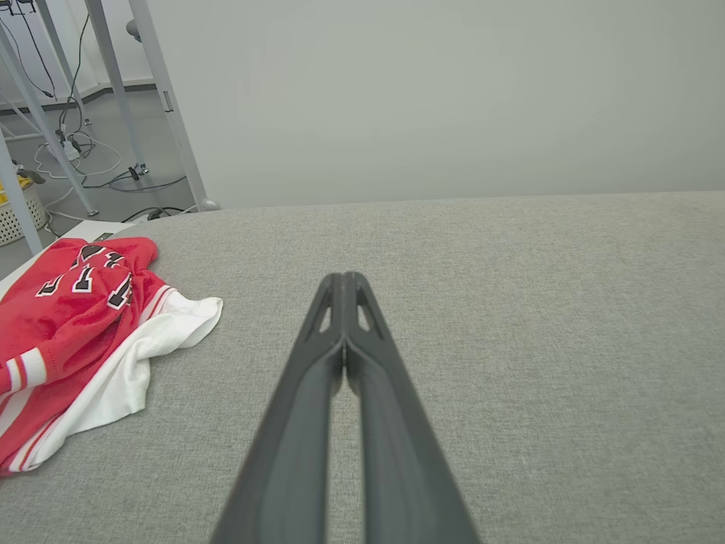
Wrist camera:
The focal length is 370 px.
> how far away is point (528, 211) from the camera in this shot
~17.0 in
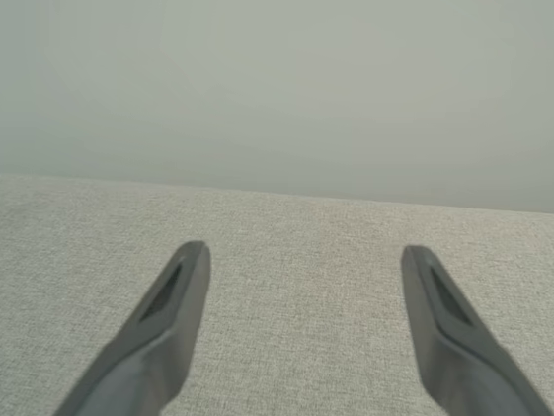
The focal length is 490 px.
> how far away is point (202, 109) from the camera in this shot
~26.9 in
